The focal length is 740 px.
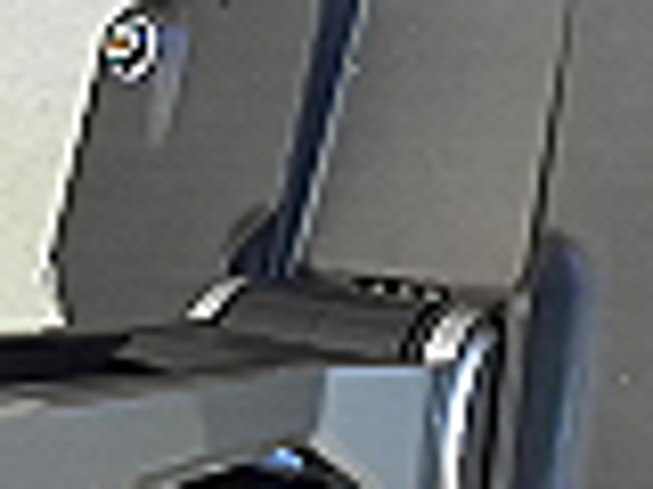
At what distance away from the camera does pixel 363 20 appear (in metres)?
0.580

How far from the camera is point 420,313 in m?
0.382

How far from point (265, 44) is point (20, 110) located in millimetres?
669

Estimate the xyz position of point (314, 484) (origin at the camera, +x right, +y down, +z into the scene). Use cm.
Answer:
(-0.5, 10.3, 32.0)

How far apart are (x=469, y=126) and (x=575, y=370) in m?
0.197

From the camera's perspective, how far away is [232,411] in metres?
0.254

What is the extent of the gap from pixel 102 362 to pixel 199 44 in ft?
1.164

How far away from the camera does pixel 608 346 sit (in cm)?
39.2

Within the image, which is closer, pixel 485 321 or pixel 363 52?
pixel 485 321

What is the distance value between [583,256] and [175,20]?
394 millimetres

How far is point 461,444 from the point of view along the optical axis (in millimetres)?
358

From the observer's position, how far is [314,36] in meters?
0.553

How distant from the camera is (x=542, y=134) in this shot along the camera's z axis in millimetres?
477

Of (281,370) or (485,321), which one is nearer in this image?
(281,370)

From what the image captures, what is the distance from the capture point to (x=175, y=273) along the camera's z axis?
0.573m

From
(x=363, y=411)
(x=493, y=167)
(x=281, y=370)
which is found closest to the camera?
(x=281, y=370)

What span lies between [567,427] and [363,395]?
14.0 cm

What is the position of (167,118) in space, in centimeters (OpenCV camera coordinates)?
(-12.7, -10.3, 61.1)

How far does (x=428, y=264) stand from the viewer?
0.496 meters

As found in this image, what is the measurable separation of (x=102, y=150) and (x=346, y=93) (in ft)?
0.723

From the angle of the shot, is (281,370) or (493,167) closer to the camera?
(281,370)

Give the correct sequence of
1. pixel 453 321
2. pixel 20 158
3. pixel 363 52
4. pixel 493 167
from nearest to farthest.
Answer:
1. pixel 453 321
2. pixel 493 167
3. pixel 363 52
4. pixel 20 158

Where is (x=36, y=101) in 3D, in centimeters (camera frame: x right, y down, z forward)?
(-41.2, -20.6, 110.2)
